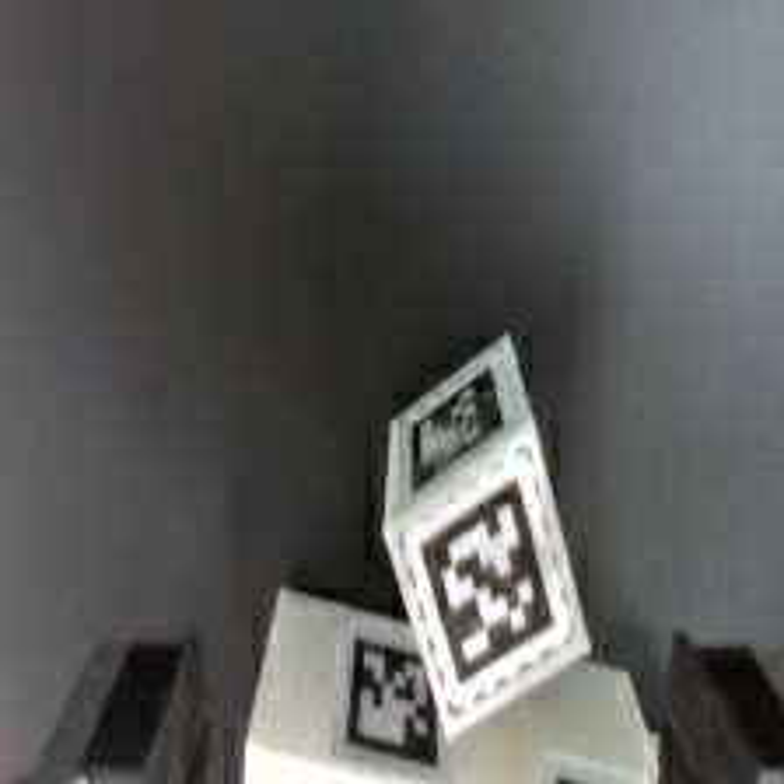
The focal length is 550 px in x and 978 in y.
What's the range from the camera to the cube @ (470, 526)? Tell me briefly.

104 mm or so.

Not the length, the width: how wide is the cube @ (470, 526)? Tell me briefly.

31 mm or so.

